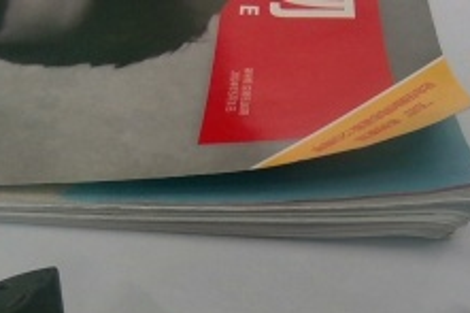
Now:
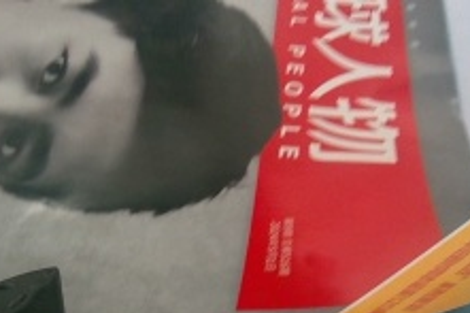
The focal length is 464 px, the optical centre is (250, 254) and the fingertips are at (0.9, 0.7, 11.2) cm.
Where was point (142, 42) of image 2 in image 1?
out of view
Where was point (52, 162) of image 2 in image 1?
[8, 23]
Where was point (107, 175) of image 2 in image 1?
[65, 34]
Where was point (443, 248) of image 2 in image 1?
[393, 92]
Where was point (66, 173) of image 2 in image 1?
[24, 32]
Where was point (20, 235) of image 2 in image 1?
out of view
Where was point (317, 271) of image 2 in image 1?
[276, 111]
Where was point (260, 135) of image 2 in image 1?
out of view
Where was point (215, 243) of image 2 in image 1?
[177, 90]
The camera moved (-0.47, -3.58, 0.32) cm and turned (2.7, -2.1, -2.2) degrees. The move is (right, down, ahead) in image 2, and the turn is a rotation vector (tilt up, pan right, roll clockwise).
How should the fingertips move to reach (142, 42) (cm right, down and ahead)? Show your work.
In image 1: out of view, so can't triangulate
Estimated depth ≈ 16.7 cm
Right of the camera = (x - centre x) · depth / focal length = (142 - 250) · 16.7 / 464 = -3.9 cm
Down from the camera = (y - centre y) · depth / focal length = (42 - 254) · 16.7 / 464 = -7.6 cm
From the fingertips = (right, down, depth) - fingertips = (-3.9, -7.6, 16.7) - (0.9, 0.7, 11.2) = (-4.8, -8.3, 5.5) cm
Between the fingers? no
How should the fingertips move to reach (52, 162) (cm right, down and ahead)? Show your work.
In image 1: (8, 23)
Lens distortion: small
With the camera's turn undone = (8, 23) rotated by (-2.7, 2.1, 2.2) degrees = (42, 45)
Parallax in y = 45 - 162 = -117 px
Pixels from centre = 45 - 254 = -209 px
Depth = (focal length · move down - pixels from centre · move ahead) / parallax = (464 · (-3.58) - (-209) · 0.32) / (-117) = (-1661.12 - (-66.88)) / (-117) = -1594.24 / (-117) = 13.6 cm
Right of the camera = (x - centre x) · depth / focal length = (52 - 250) · 13.6 / 464 = -5.8 cm
Down from the camera = (y - centre y) · depth / focal length = (162 - 254) · 13.6 / 464 = -2.7 cm
From the fingertips = (right, down, depth) - fingertips = (-5.8, -2.7, 13.6) - (0.9, 0.7, 11.2) = (-6.7, -3.4, 2.4) cm
Between the fingers? no
